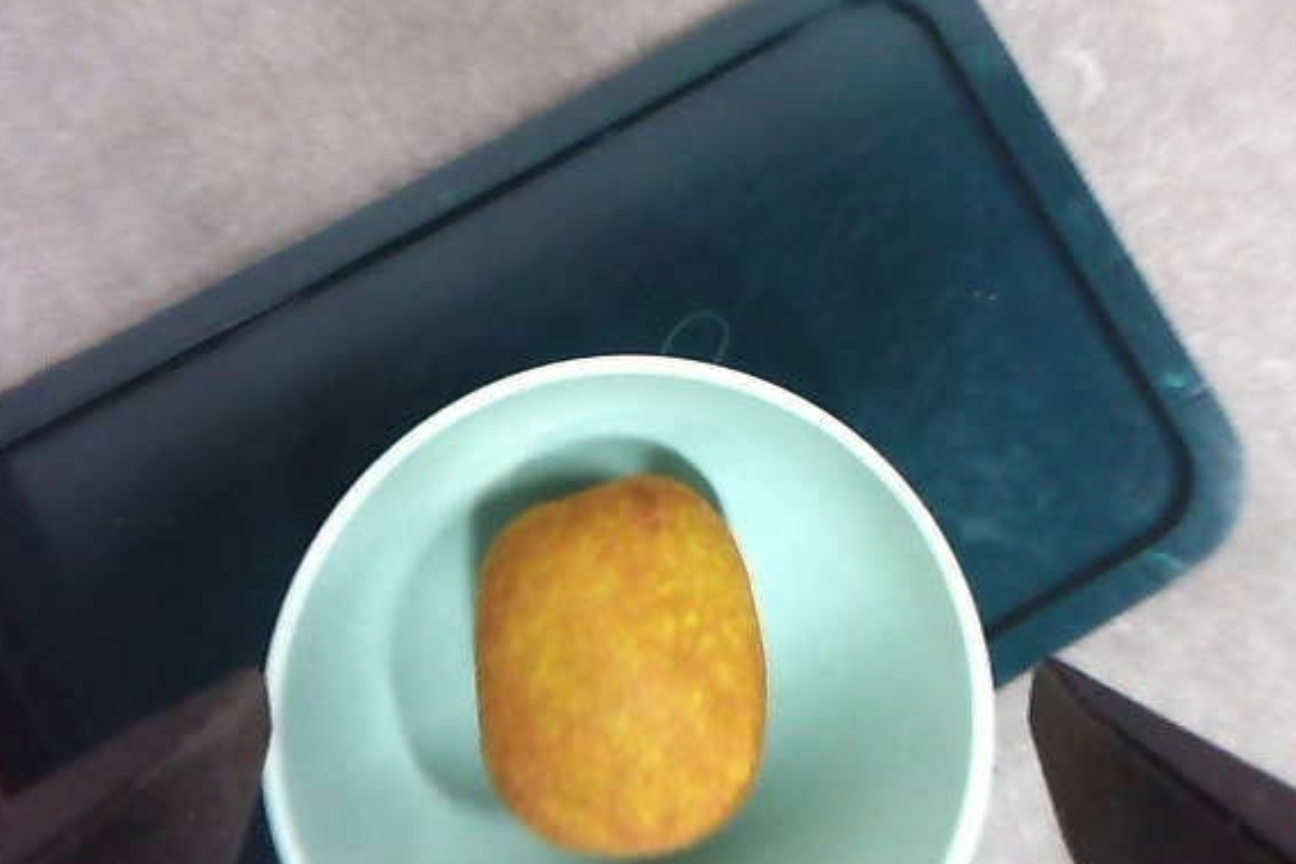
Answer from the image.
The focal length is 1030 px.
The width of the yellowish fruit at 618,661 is 5.6 centimeters.
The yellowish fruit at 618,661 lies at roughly 18.8 centimeters from the camera.
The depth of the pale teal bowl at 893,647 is 19.5 centimeters.
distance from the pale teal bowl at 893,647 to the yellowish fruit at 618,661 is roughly 5.2 centimeters
